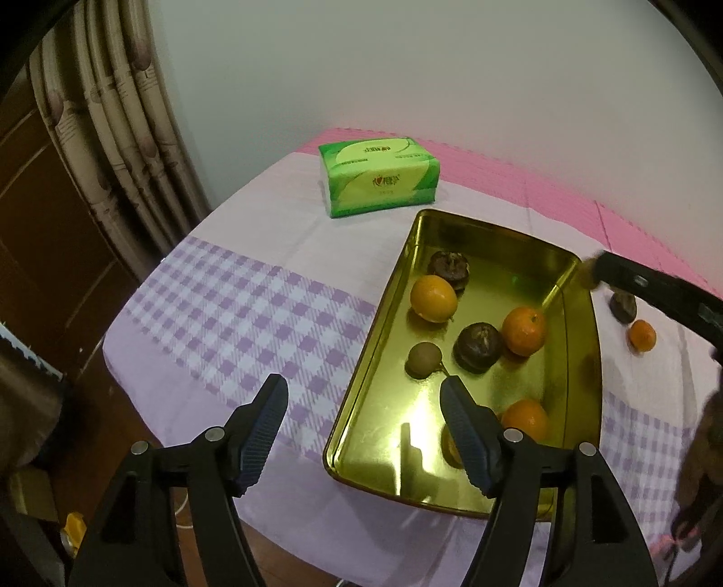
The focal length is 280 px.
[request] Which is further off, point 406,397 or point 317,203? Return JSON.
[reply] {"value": "point 317,203"}
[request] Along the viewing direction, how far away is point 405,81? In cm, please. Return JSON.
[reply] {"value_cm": 40.1}
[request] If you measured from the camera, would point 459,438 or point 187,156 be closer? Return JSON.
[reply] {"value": "point 459,438"}
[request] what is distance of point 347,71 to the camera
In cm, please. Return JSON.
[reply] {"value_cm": 43.1}
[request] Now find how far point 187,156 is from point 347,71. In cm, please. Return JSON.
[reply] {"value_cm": 82.6}
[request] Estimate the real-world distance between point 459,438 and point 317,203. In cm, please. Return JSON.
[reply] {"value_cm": 34.2}
